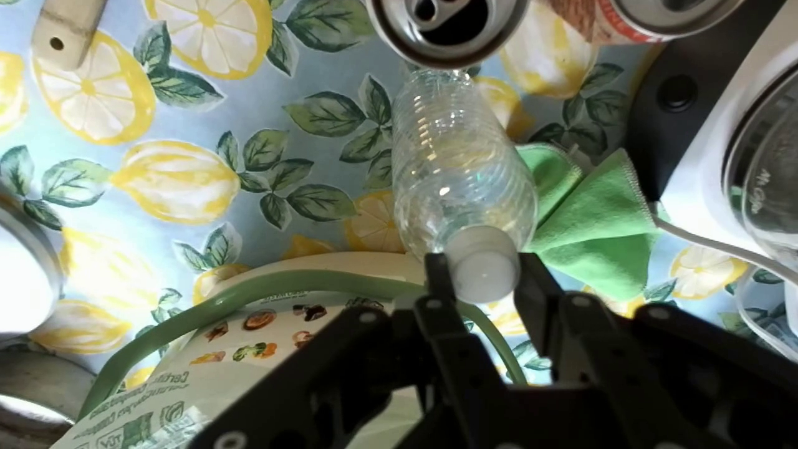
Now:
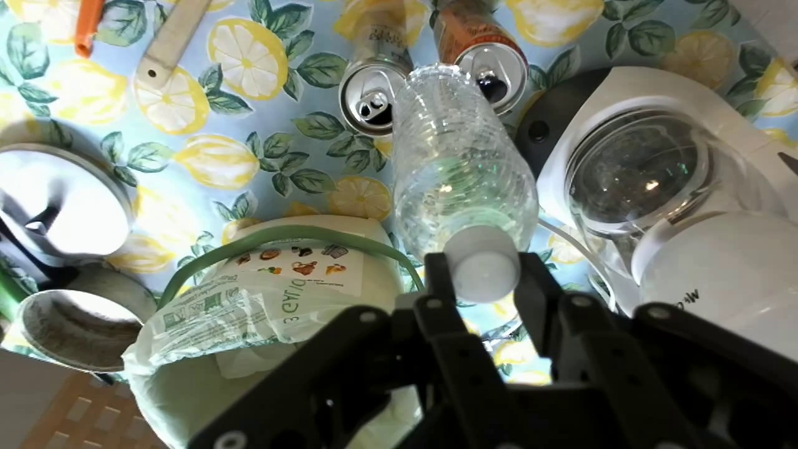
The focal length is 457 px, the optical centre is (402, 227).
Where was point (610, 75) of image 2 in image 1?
out of view
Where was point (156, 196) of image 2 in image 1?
[92, 242]
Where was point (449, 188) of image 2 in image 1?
moved
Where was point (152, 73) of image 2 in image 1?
[57, 44]
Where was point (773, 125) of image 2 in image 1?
out of view
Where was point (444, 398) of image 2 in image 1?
on the gripper
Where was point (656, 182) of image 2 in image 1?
out of view
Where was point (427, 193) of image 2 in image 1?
moved
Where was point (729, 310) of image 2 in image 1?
out of view
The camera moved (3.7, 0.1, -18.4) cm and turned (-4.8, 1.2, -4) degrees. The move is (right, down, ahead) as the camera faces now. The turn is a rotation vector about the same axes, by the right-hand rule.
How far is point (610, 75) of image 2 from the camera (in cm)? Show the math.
In image 1: out of view, so can't triangulate
Depth ≈ 45.2 cm
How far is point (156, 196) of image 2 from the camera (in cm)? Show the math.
In image 1: (92, 242)
Lens distortion: small
Without the rotation = (92, 242) rotated by (4.8, -1.2, 4) degrees = (78, 181)
Disparity in x = 78 − 156 = -78 px
Pixels from centre = 78 − 402 = -324 px
Depth = (focal length × move right − pixels from centre × move ahead) / disparity = (457 × 3.7 − (-324) × (-18.4)) / (-78) = (1690.9 − 5961.6) / (-78) = -4270.7 / (-78) = 54.8 cm
